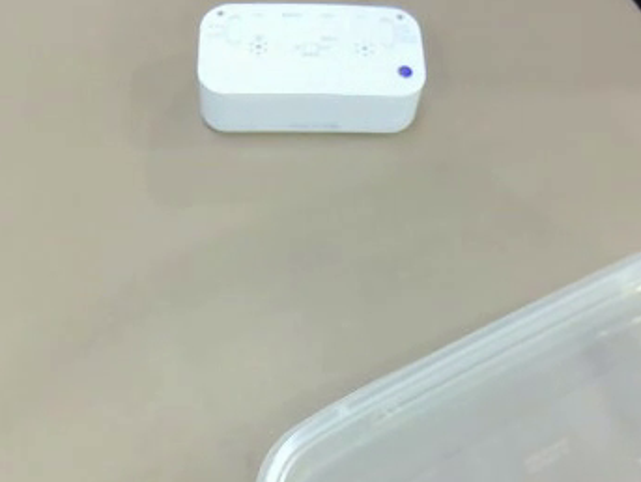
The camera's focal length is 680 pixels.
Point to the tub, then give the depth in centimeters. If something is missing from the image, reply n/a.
(576, 481), 36cm
